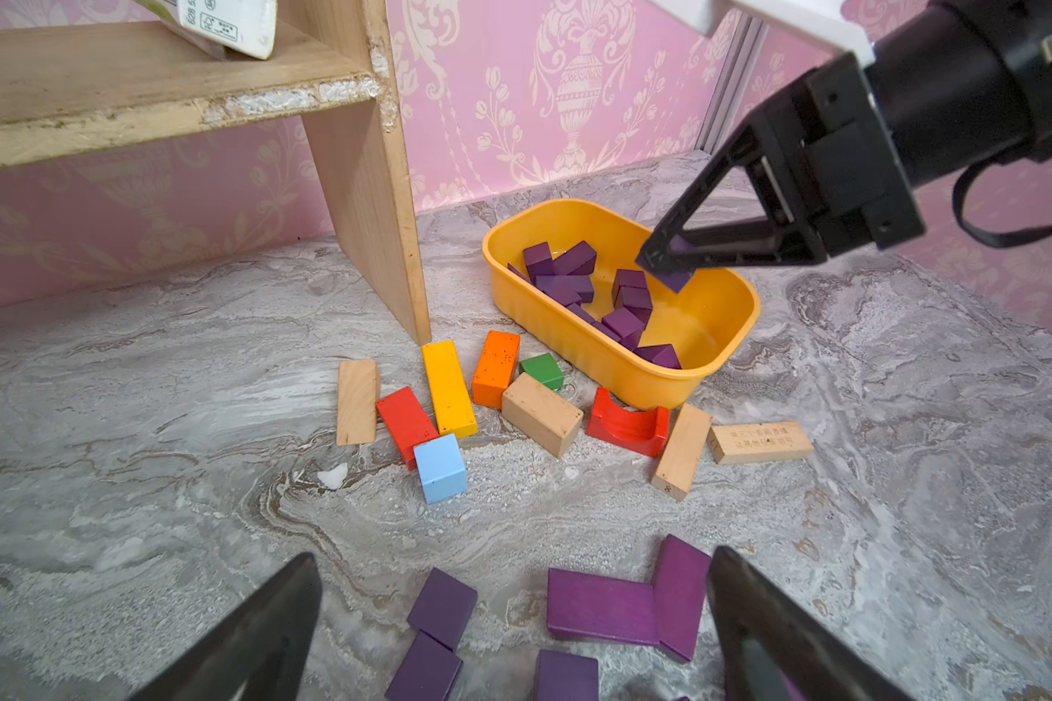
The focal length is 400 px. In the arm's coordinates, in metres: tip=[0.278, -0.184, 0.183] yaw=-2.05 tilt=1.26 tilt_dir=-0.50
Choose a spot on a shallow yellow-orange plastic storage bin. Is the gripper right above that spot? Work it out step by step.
Shallow yellow-orange plastic storage bin: pixel (701, 319)
Spot straight below the gripper: (494, 681)
Error right in the picture ≈ 0.203 m
Error up in the picture ≈ 0.272 m
Picture right, in the arm's axes = (cos(yaw), sin(yaw)) = (cos(-2.05), sin(-2.05)) = (-0.461, -0.887)
Picture up, in the arm's axes = (-sin(yaw), cos(yaw)) = (0.887, -0.461)
Move = error right × picture right + error up × picture up = 0.203 × (-0.461, -0.887) + 0.272 × (0.887, -0.461) = (0.148, -0.305) m
New position = tip + move = (0.278, -0.184) + (0.148, -0.305) = (0.426, -0.489) m
Distance to move = √(0.148² + (-0.305)²) = 0.339 m
Lined up (within 0.02 m)? 0.339 ≥ 0.02, so no
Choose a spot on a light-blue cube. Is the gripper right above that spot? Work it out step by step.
Light-blue cube: pixel (439, 460)
Spot straight below the gripper: (494, 681)
Error right in the picture ≈ -0.042 m
Error up in the picture ≈ 0.108 m
Picture right, in the arm's axes = (cos(yaw), sin(yaw)) = (cos(-2.05), sin(-2.05)) = (-0.461, -0.887)
Picture up, in the arm's axes = (-sin(yaw), cos(yaw)) = (0.887, -0.461)
Move = error right × picture right + error up × picture up = -0.042 × (-0.461, -0.887) + 0.108 × (0.887, -0.461) = (0.115, -0.013) m
New position = tip + move = (0.278, -0.184) + (0.115, -0.013) = (0.393, -0.197) m
Distance to move = √(0.115² + (-0.013)²) = 0.116 m
Lined up (within 0.02 m)? 0.116 ≥ 0.02, so no
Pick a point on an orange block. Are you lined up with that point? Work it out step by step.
Orange block: pixel (494, 375)
Spot straight below the gripper: (494, 681)
Error right in the picture ≈ -0.007 m
Error up in the picture ≈ 0.181 m
Picture right, in the arm's axes = (cos(yaw), sin(yaw)) = (cos(-2.05), sin(-2.05)) = (-0.461, -0.887)
Picture up, in the arm's axes = (-sin(yaw), cos(yaw)) = (0.887, -0.461)
Move = error right × picture right + error up × picture up = -0.007 × (-0.461, -0.887) + 0.181 × (0.887, -0.461) = (0.164, -0.077) m
New position = tip + move = (0.278, -0.184) + (0.164, -0.077) = (0.442, -0.261) m
Distance to move = √(0.164² + (-0.077)²) = 0.181 m
Lined up (within 0.02 m)? 0.181 ≥ 0.02, so no
